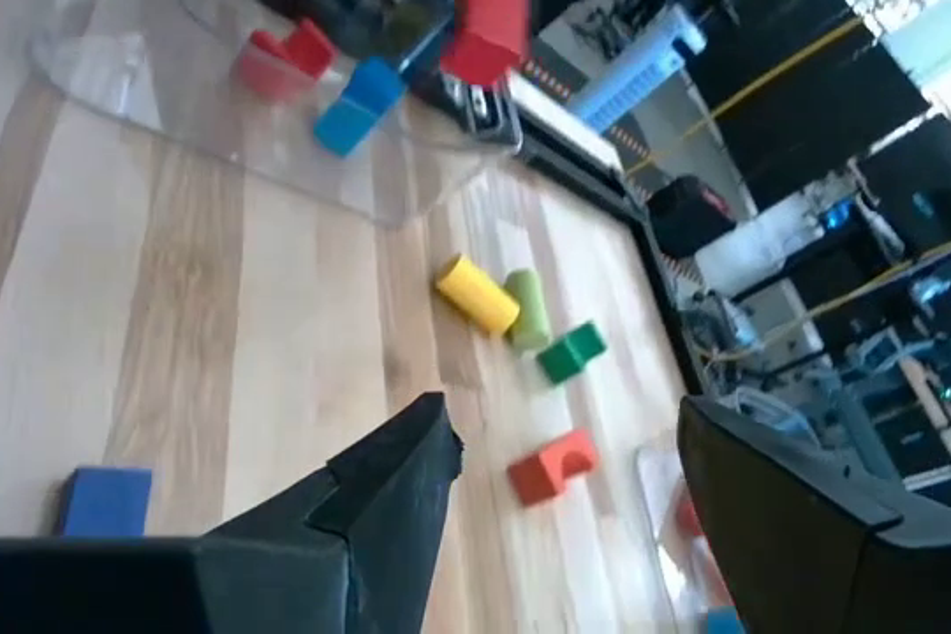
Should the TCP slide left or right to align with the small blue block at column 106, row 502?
My answer: left.

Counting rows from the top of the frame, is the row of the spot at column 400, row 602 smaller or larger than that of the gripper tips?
The row number is larger for the spot at column 400, row 602.

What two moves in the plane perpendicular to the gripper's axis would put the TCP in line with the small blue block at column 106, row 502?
You'd move 0.160 meters to the left and 0.078 meters down.

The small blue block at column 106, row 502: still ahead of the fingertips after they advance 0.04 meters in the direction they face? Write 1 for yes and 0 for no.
1

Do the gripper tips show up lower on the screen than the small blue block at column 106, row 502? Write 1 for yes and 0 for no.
0.

